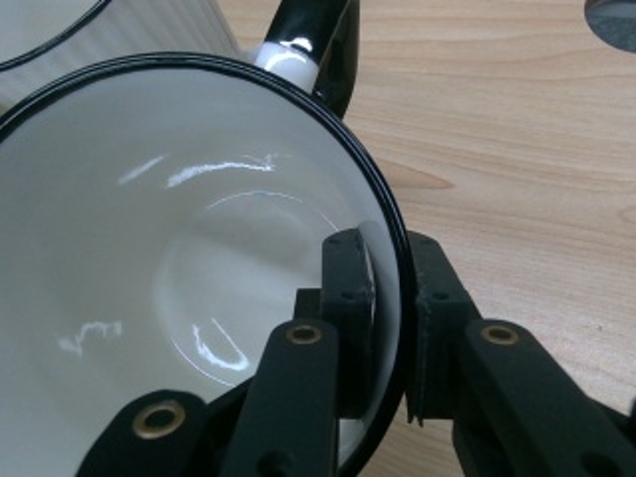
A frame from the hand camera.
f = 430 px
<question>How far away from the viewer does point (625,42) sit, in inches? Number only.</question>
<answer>7.1</answer>
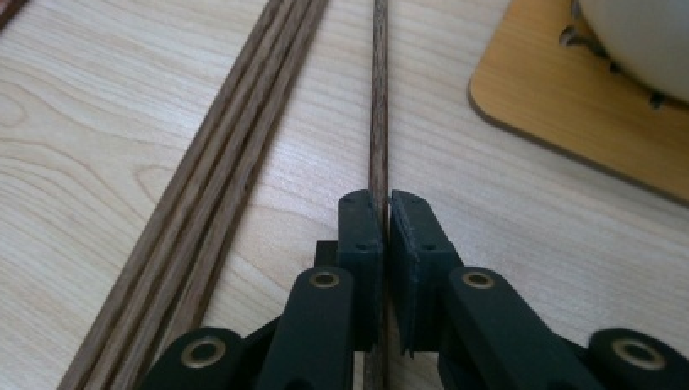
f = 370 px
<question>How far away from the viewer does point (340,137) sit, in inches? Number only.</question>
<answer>5.1</answer>
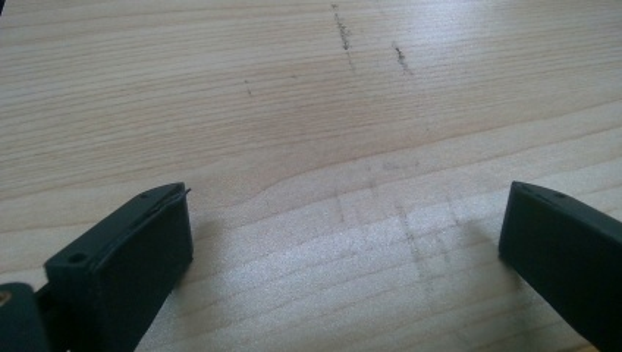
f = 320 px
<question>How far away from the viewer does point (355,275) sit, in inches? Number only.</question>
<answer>3.9</answer>
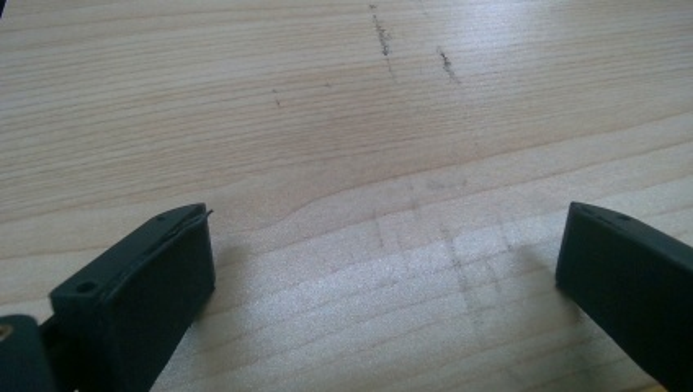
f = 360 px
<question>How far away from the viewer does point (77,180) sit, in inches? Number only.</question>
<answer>4.6</answer>
